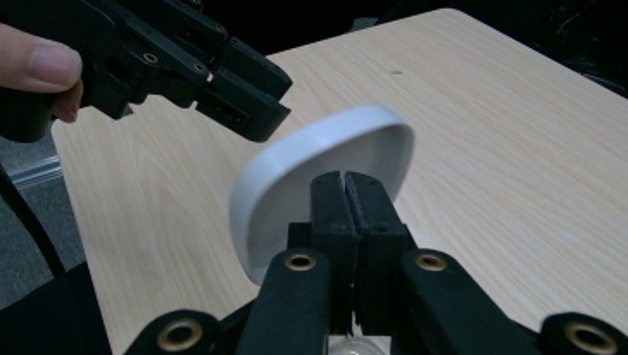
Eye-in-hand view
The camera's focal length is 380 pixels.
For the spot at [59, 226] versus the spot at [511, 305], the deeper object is the spot at [59, 226].
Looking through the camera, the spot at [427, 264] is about 0.07 m away.
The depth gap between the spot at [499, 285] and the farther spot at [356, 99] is 0.15 m.
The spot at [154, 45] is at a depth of 0.15 m.
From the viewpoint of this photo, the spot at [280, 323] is 0.06 m away.
